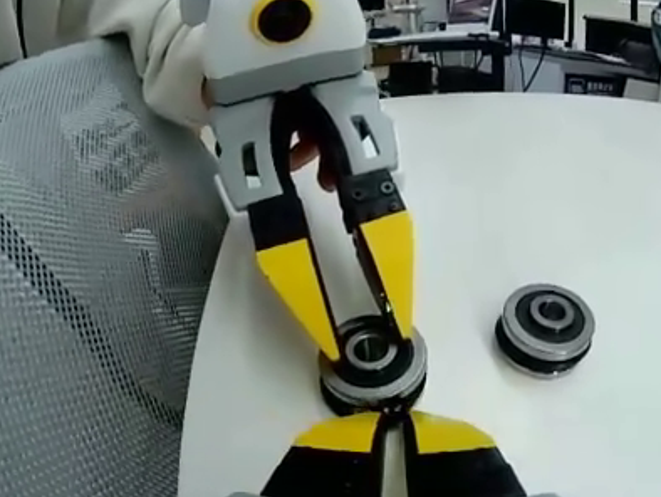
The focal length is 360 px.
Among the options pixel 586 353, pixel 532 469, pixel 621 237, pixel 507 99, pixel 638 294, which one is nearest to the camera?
pixel 532 469

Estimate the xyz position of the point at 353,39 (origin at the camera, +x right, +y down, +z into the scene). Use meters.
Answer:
(0.007, -0.083, 0.124)

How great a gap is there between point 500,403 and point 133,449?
16.2 cm

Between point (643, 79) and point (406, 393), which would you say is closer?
point (406, 393)

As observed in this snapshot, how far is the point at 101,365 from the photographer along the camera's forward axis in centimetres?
14.1

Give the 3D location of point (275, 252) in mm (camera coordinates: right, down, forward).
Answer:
(-20, 2, 131)

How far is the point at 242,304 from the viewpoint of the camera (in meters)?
0.191

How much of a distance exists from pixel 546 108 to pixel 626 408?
515mm

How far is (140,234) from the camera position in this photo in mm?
207

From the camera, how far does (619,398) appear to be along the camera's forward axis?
0.325ft

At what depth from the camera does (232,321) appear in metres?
0.181

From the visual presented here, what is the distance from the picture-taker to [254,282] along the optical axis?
20.5 cm

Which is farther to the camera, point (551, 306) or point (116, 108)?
point (116, 108)

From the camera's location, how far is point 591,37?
7.195 ft

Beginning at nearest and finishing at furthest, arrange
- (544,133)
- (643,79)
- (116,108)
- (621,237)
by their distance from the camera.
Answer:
(621,237), (116,108), (544,133), (643,79)

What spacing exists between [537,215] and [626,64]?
7.931 feet

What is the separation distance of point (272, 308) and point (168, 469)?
0.337 feet

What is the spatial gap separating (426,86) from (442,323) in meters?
3.624

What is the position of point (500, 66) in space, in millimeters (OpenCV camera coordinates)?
(426, -478, 758)

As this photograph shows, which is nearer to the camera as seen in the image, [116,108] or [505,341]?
[505,341]

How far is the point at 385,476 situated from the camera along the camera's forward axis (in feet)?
0.339

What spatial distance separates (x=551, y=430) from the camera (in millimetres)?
100

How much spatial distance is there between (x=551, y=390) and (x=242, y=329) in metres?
0.146
